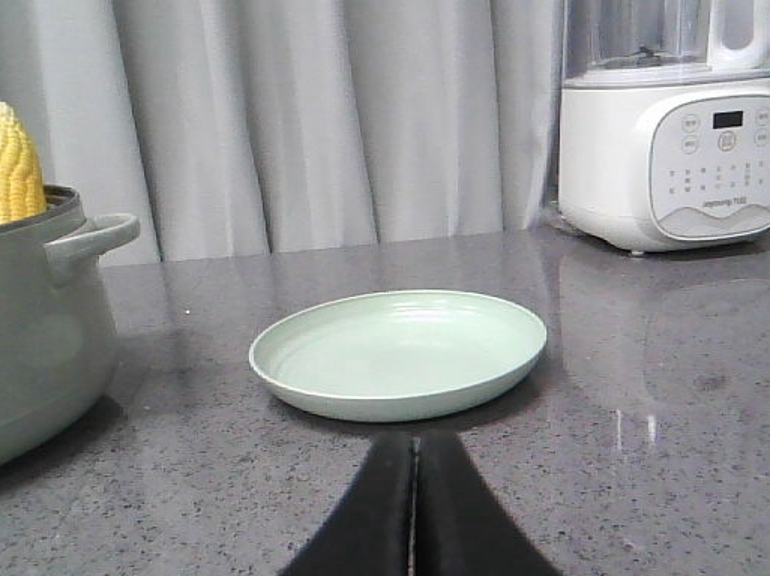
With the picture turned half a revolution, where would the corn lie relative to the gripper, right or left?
Right
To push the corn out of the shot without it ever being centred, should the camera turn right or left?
Right
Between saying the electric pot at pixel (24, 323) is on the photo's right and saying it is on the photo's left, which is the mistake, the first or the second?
The first
